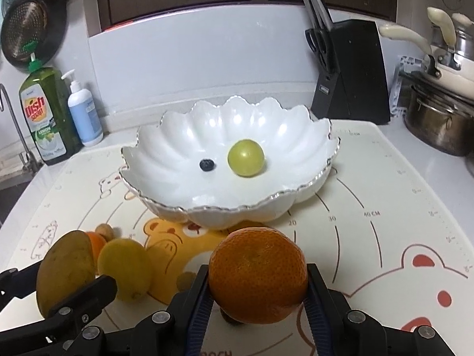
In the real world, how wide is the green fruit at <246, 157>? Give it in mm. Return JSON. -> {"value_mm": 49}
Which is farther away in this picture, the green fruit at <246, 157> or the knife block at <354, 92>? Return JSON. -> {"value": "knife block"}
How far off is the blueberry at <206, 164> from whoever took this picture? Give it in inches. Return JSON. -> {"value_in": 13.4}
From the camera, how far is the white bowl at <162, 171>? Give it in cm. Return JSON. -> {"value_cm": 33.9}
